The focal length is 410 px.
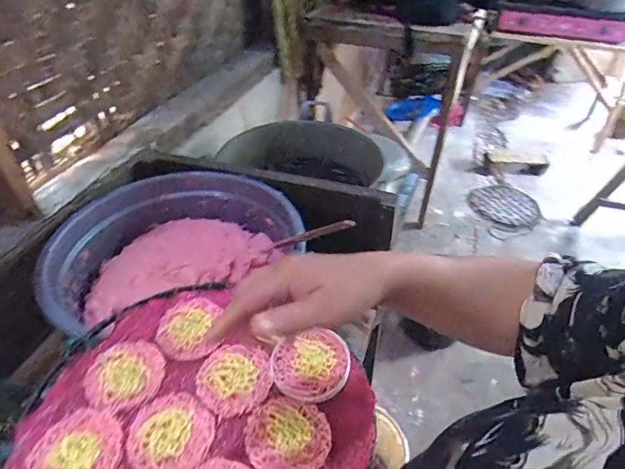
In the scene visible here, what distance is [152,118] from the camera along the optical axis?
3.999 ft

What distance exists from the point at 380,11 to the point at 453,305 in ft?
5.185

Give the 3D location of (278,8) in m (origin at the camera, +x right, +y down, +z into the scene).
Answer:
(-0.131, -0.868, 1.587)

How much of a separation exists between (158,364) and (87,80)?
32.94 inches

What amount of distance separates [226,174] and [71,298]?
0.351m

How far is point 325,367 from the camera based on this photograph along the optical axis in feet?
1.467

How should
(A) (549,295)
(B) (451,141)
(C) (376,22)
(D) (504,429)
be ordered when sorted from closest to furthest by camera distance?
(D) (504,429) < (A) (549,295) < (C) (376,22) < (B) (451,141)

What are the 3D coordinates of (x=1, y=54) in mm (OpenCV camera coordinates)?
(-594, -343, 788)

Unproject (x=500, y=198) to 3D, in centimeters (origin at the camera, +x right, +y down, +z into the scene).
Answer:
(107.9, -20.8, 236.2)

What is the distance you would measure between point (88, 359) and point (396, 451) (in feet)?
3.206

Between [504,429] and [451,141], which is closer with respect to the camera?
[504,429]

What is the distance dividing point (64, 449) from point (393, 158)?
1.611m

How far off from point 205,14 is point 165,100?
449 mm

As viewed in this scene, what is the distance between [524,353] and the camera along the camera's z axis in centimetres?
33.5

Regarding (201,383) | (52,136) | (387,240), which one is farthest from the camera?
(52,136)

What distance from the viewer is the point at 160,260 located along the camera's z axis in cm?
77.0

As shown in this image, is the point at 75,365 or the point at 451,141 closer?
the point at 75,365

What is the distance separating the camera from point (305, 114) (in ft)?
4.526

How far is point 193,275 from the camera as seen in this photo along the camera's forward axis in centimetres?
75.0

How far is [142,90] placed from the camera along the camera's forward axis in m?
1.182

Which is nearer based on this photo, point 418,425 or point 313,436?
point 313,436

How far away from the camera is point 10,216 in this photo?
85.0cm

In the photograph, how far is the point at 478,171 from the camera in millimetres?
2484
